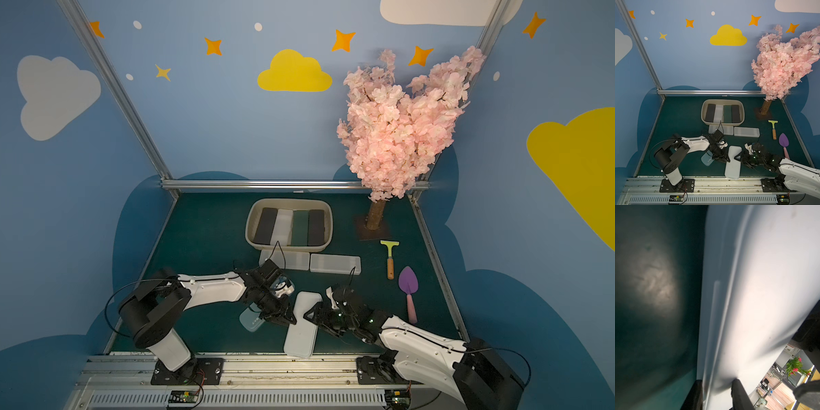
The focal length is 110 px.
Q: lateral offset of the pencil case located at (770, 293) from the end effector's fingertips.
0.024 m right
